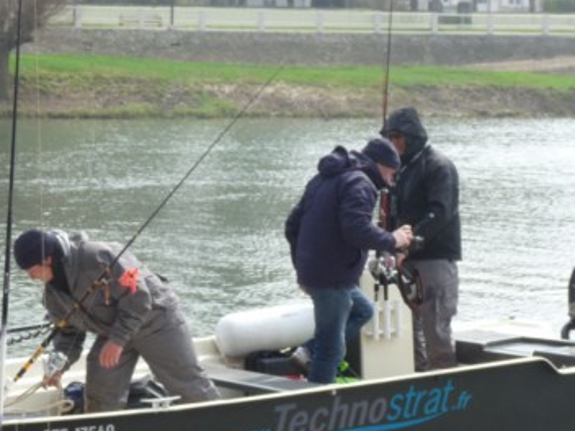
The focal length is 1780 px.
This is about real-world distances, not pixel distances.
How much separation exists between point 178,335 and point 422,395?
159 centimetres

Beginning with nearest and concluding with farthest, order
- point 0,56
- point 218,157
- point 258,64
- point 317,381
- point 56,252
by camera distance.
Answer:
point 56,252 → point 317,381 → point 218,157 → point 0,56 → point 258,64

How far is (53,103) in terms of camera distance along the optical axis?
40.1 metres

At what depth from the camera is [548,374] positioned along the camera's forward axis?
10.5 metres

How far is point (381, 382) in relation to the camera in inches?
376

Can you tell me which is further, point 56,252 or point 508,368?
point 508,368

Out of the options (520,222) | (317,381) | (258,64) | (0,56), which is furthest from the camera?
(258,64)

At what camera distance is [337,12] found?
54.9 metres

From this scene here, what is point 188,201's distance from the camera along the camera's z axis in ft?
81.0

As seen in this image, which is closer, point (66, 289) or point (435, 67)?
point (66, 289)

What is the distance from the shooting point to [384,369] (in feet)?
34.2

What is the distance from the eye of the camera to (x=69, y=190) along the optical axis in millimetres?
25546

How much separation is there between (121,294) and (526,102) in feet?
125

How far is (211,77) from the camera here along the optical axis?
44.1 metres

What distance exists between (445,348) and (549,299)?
6.13m

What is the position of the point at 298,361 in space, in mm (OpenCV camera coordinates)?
(63, 859, 10453)

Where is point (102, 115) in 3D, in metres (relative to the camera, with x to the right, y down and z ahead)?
(-4.18, -2.27, 40.00)

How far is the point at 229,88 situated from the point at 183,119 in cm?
311

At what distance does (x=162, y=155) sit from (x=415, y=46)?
901 inches

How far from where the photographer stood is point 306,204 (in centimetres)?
990

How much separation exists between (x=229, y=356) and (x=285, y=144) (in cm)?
2414

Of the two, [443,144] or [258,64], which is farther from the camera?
[258,64]

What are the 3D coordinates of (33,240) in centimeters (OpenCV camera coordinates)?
(-118, 12, 822)
